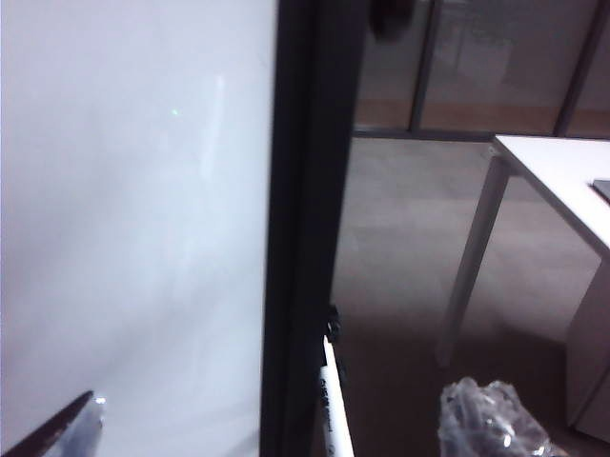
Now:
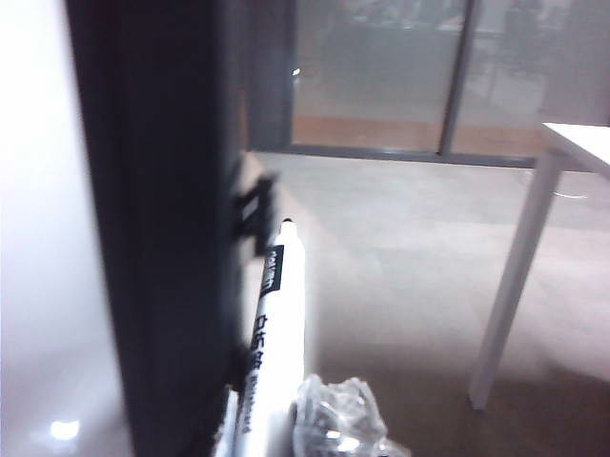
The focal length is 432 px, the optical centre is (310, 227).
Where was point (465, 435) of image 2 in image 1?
[432, 389]
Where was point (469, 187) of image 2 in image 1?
[436, 163]
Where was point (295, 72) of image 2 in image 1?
hidden
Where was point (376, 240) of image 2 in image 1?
[352, 219]
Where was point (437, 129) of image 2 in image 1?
[407, 106]
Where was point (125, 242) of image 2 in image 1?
[279, 341]
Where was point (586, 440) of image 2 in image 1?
[531, 389]
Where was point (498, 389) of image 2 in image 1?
[460, 350]
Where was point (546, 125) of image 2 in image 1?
[497, 135]
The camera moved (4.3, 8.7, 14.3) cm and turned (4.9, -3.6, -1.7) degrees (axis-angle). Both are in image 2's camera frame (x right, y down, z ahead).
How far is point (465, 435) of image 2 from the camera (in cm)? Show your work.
In image 1: (432, 389)
Lens distortion: small
With the camera's turn undone = (432, 389) rotated by (-4.9, 3.6, 1.7) degrees = (461, 441)
Disparity in y = 441 - 435 = 6 px, too small to triangulate
Depth by eye ~ 101.8 cm
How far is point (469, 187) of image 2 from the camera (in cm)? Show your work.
In image 1: (436, 163)
Lens distortion: small
With the camera's turn undone = (436, 163) rotated by (-4.9, 3.6, 1.7) degrees = (466, 204)
Disparity in y = 204 - 187 = 17 px
Pixels from centre = 204 - 227 = -23 px
Depth = (focal length * move down - pixels from centre * move ahead) / disparity = (432 * 8.7 - (-23) * 14.3) / 17 = (3758.4 - (-328.9)) / 17 = 4087.3 / 17 = 240.4 cm
